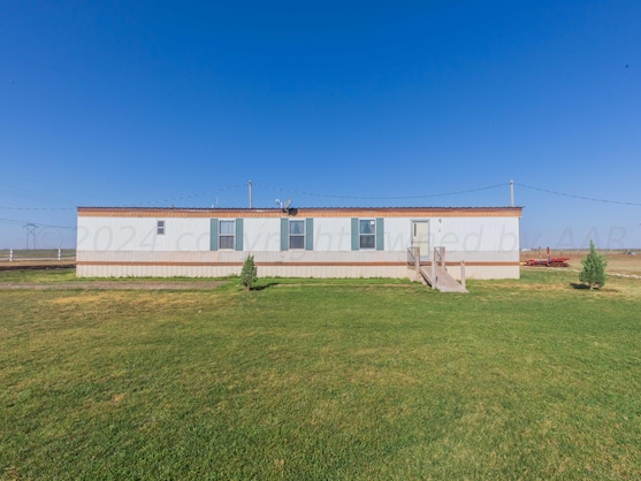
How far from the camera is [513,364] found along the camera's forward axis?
13.2 feet

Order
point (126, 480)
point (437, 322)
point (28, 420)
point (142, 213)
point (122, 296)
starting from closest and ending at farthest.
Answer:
point (126, 480) < point (28, 420) < point (437, 322) < point (122, 296) < point (142, 213)

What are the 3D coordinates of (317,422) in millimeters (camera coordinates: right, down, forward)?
(-25, 1464, 2707)

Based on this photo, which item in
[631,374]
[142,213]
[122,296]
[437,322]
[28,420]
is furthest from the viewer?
[142,213]

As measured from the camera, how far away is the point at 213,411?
9.59ft

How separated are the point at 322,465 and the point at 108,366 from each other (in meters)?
3.13

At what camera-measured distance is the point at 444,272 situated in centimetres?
1274

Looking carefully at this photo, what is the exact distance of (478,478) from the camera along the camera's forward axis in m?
2.07

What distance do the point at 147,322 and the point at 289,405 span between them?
4.56m

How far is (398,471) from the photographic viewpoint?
6.96ft

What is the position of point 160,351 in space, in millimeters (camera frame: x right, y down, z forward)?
(-2148, 1502, 4623)

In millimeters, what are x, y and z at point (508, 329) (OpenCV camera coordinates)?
(3230, 1541, 5724)

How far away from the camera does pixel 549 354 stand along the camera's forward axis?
14.3 ft

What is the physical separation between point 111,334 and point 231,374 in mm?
3037

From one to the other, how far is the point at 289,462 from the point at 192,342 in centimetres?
333

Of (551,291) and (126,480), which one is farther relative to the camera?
(551,291)

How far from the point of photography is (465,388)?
3347 mm

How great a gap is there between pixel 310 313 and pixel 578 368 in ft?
15.2

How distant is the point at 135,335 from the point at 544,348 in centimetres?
616

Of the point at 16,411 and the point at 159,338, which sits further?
the point at 159,338

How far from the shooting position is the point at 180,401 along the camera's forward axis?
3.13 metres

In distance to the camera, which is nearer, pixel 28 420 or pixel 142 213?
pixel 28 420

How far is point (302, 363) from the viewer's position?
413 cm
